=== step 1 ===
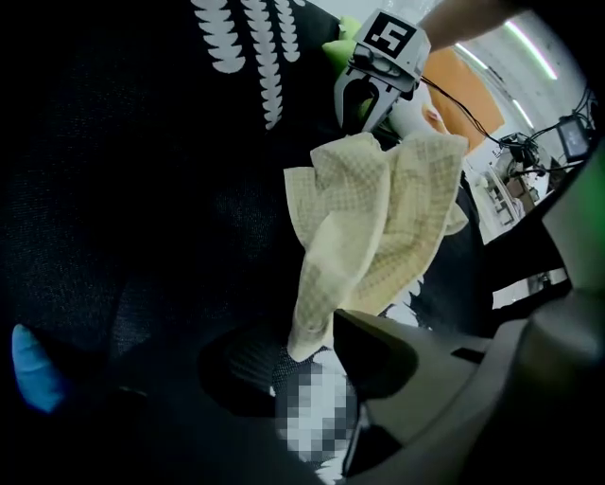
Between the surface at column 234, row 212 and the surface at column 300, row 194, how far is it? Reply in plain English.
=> Between the surface at column 300, row 194 and the surface at column 234, row 212, the distance is 0.07 m.
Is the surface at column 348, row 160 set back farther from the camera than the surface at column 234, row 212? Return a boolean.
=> False
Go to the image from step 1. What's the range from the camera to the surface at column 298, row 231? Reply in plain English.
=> Looking through the camera, the surface at column 298, row 231 is about 0.15 m away.
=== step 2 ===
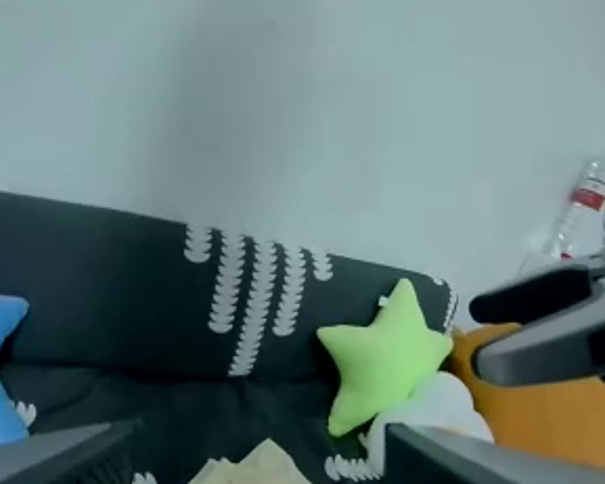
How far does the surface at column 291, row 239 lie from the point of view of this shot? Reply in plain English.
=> In camera coordinates, the surface at column 291, row 239 has a depth of 0.62 m.
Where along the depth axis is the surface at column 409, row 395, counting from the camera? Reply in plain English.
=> In camera coordinates, the surface at column 409, row 395 has a depth of 0.62 m.
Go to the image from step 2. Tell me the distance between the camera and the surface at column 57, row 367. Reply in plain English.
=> The distance from the camera to the surface at column 57, row 367 is 0.41 m.
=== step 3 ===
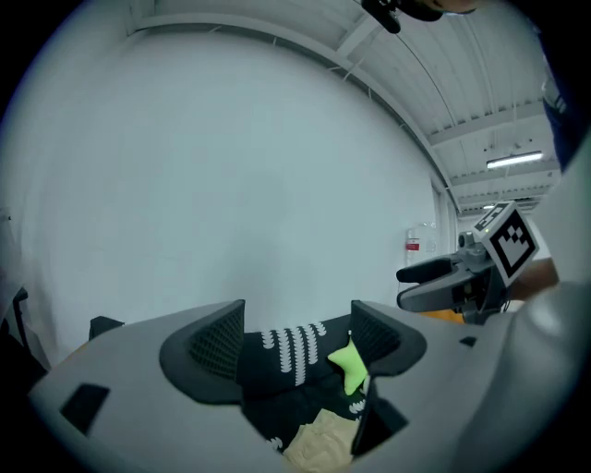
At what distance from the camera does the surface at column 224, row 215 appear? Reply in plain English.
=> The distance between the lens and the surface at column 224, row 215 is 0.45 m.
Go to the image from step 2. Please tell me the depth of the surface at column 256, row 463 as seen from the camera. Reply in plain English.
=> Judging by eye, the surface at column 256, row 463 is 0.42 m from the camera.
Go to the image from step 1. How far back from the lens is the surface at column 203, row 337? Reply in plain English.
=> The scene depth at the surface at column 203, row 337 is 0.10 m.
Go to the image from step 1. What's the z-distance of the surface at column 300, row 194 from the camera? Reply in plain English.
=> The range from the camera to the surface at column 300, row 194 is 0.15 m.
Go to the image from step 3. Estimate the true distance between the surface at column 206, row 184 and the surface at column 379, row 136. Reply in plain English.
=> The Euclidean distance from the surface at column 206, row 184 to the surface at column 379, row 136 measures 1.22 m.
